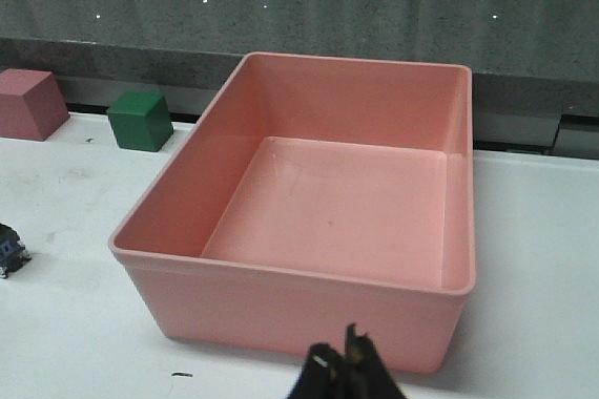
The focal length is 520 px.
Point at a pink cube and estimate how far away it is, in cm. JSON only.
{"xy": [34, 110], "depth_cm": 60.4}
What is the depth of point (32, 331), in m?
0.42
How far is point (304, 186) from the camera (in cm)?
55.1
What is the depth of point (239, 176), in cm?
55.3
